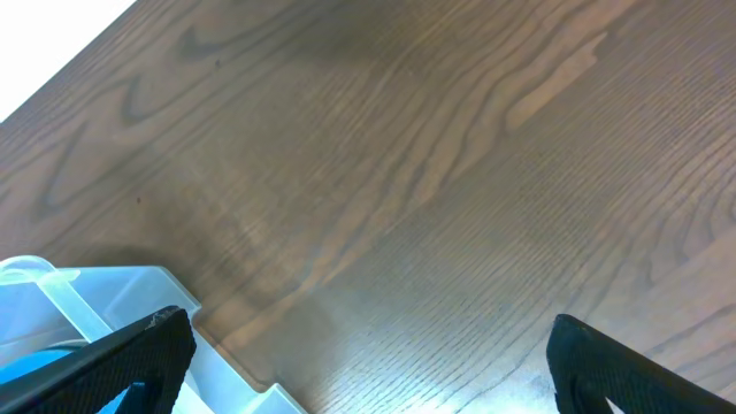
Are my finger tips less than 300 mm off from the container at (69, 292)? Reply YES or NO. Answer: YES
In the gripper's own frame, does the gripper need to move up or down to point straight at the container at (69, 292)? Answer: down
